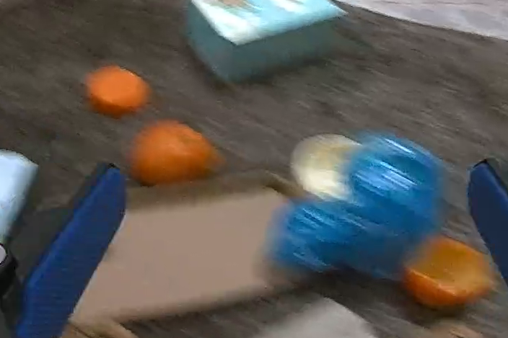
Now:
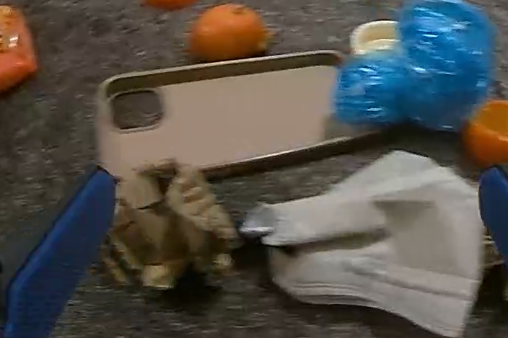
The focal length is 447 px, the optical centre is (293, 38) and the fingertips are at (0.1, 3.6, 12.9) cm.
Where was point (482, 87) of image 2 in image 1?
[427, 230]
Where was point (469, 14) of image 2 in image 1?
[416, 163]
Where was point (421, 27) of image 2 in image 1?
[363, 182]
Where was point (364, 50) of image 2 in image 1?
[310, 183]
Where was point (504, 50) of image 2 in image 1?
[464, 162]
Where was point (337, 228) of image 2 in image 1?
out of view
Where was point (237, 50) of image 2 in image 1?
[180, 174]
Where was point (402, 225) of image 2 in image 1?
out of view
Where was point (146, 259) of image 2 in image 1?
out of view
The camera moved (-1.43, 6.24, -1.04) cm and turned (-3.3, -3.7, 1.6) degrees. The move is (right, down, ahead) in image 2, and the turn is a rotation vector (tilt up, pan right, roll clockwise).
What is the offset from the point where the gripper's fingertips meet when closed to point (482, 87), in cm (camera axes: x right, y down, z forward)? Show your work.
Same point in image 1: (427, 230)
Lens distortion: too large to triangulate
Depth: about 21.4 cm
Right of the camera: about 9.7 cm
Down from the camera: about 2.5 cm
Offset = (right, down, depth) - fingertips = (9.7, 2.5, 21.4) - (0.1, 3.6, 12.9) = (9.6, -1.1, 8.5) cm
Between the fingers? no
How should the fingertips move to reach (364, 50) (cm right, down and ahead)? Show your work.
Same point in image 1: (310, 183)
Lens distortion: small
Corrected for the turn = (310, 183) rotated by (3.3, 3.7, -1.6) degrees = (342, 155)
Disparity in y = 155 - 50 = 105 px
Pixels from centre = 155 - 38 = 117 px
Depth = (focal length * move down - pixels from centre * move ahead) / disparity = (447 * 6.24 - 117 * (-1.04)) / 105 = (2789.28 - (-121.68)) / 105 = 2910.96 / 105 = 27.7 cm
Right of the camera = (x - centre x) * depth / focal length = (364 - 293) * 27.7 / 447 = 4.4 cm
Down from the camera = (y - centre y) * depth / focal length = (50 - 38) * 27.7 / 447 = 0.7 cm
Offset = (right, down, depth) - fingertips = (4.4, 0.7, 27.7) - (0.1, 3.6, 12.9) = (4.3, -2.9, 14.8) cm
Between the fingers? no
